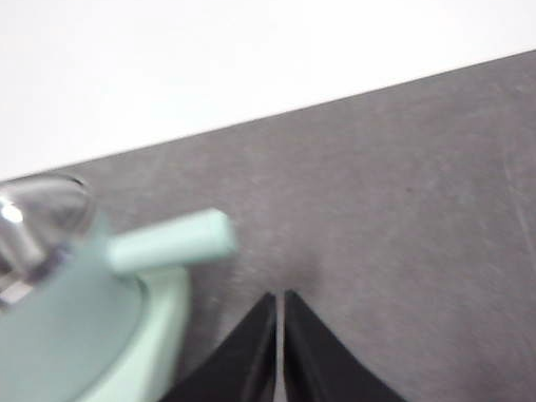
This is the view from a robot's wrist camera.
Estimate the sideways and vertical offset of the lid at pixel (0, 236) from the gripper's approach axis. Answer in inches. Move the gripper 7.1 inches left and 2.6 inches down.
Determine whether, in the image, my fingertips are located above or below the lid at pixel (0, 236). In the image, the fingertips are below the lid at pixel (0, 236).
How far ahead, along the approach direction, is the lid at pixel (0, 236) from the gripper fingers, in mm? Something like 176 millimetres.
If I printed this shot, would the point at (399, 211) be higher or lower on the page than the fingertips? In the shot, the point at (399, 211) appears higher than the fingertips.
